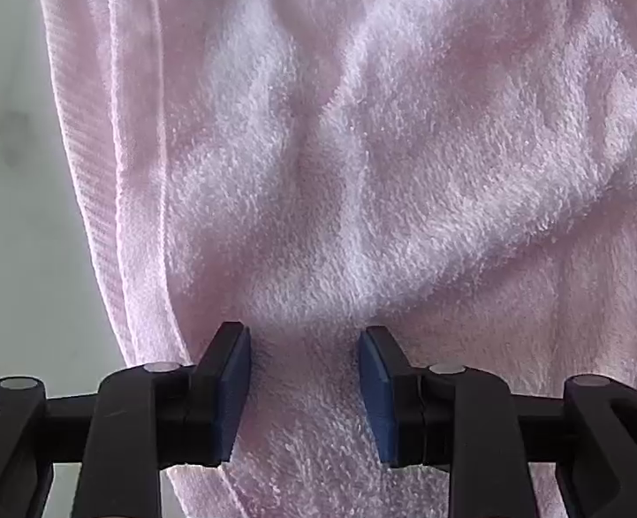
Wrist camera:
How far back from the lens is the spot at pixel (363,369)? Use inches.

5.7 in

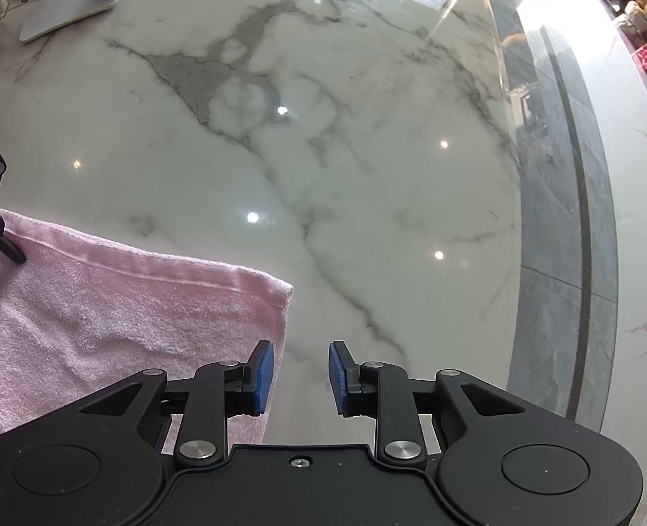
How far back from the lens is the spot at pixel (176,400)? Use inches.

3.2 in

